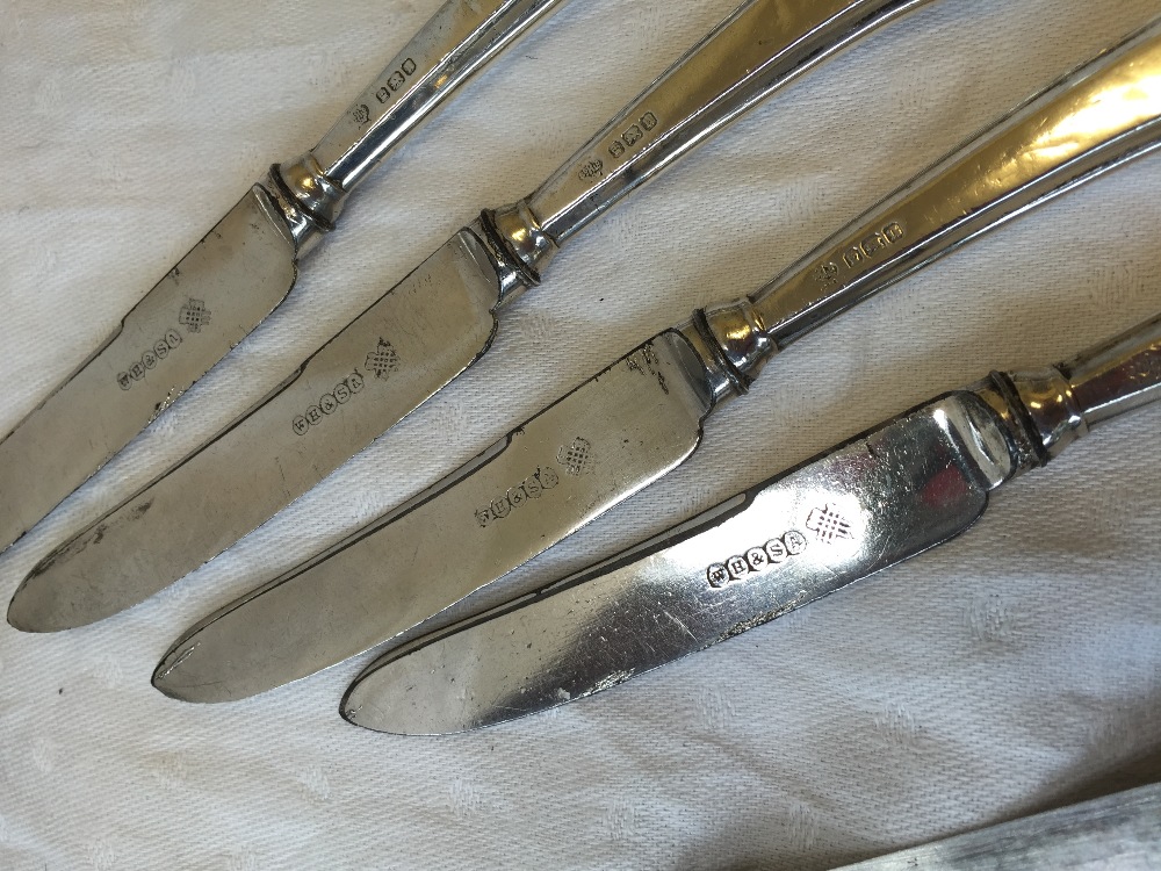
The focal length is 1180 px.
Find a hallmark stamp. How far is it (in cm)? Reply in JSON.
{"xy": [757, 559], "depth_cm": 15.4}
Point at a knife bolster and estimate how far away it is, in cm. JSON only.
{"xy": [517, 245], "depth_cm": 16.8}
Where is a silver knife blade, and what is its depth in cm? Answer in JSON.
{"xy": [699, 580], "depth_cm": 15.6}
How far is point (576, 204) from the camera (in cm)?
16.6
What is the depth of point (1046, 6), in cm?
16.4
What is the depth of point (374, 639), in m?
0.167
